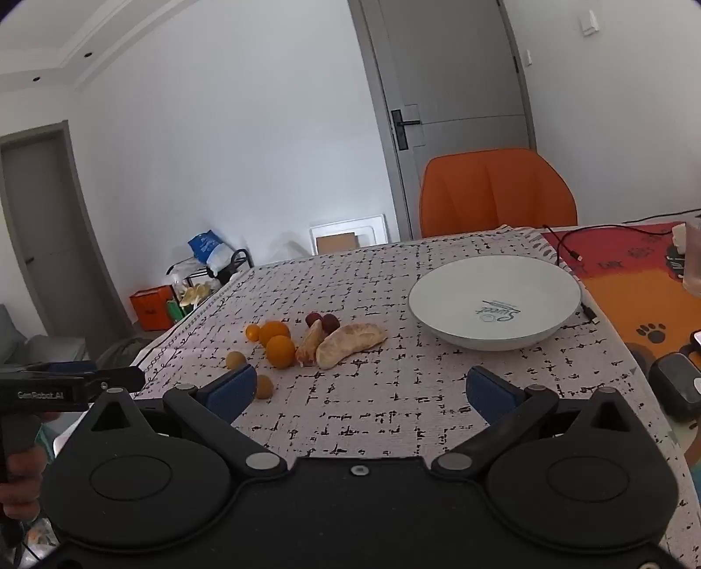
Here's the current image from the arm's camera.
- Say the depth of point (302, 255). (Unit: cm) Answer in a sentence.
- In this image, the depth of point (302, 255) is roughly 202.3 cm.
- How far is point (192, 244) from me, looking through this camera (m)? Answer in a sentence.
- From the viewpoint of this photo, point (192, 244) is 1.909 m away.
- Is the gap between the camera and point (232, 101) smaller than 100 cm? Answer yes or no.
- no
